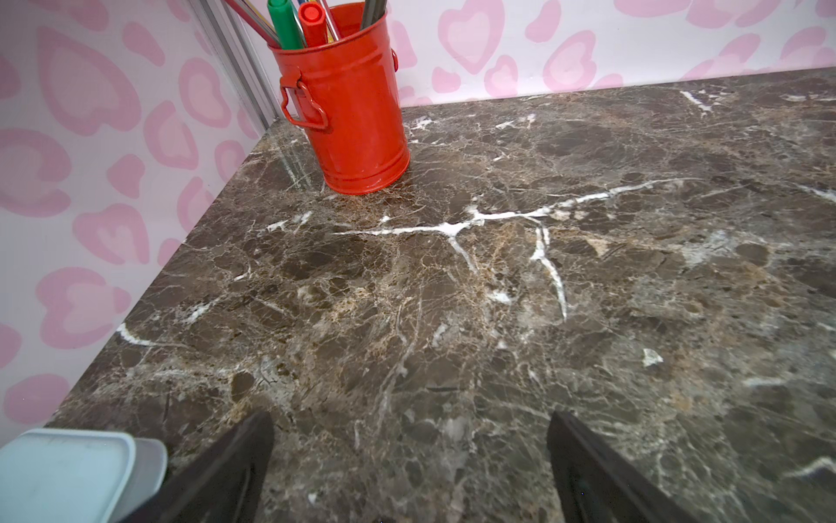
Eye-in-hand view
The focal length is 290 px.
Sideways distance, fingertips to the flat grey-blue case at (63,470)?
169 mm to the left
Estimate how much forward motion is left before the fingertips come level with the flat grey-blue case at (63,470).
about 21 mm
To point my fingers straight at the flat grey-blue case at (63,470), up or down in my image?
down
